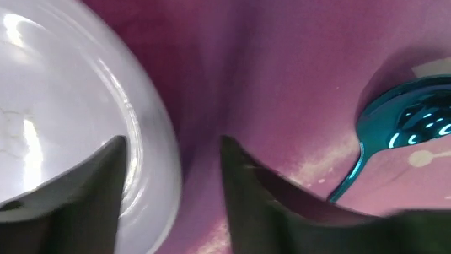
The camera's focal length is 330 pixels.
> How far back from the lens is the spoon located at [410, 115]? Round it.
approx. 13 centimetres
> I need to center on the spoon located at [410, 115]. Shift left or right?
right
